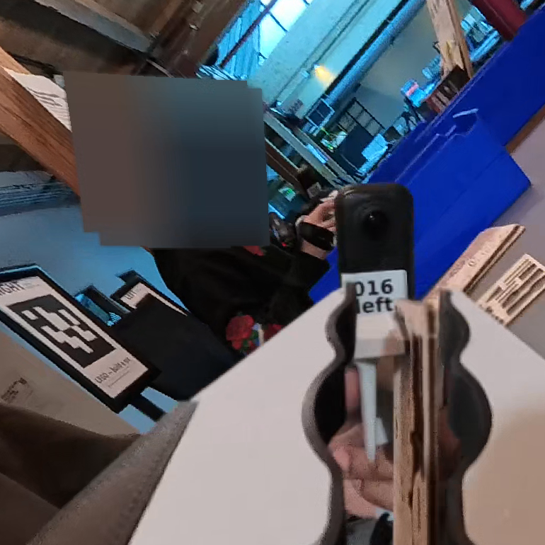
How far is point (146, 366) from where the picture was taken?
118.9 cm
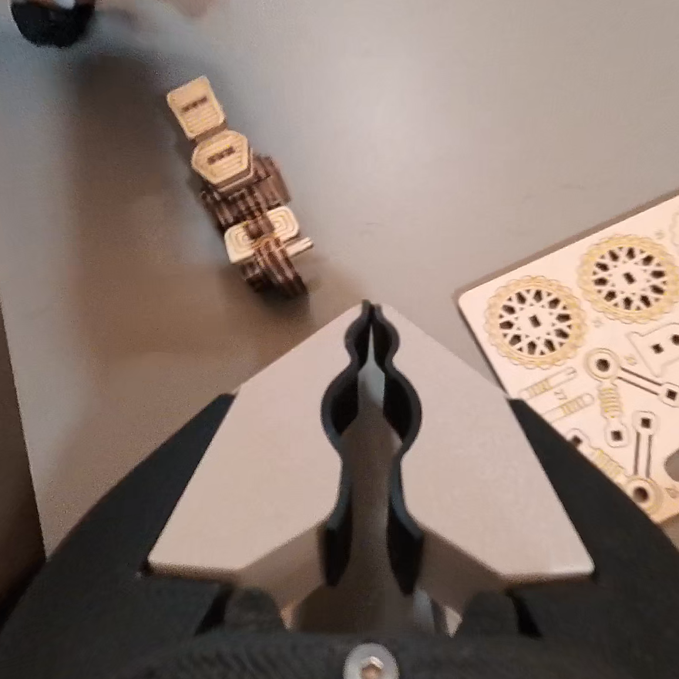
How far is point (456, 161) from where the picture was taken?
18.7 cm
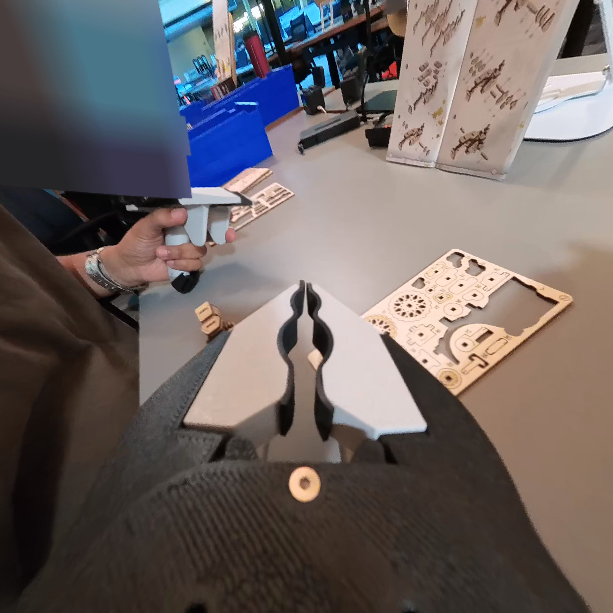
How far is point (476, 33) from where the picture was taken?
25.4 cm
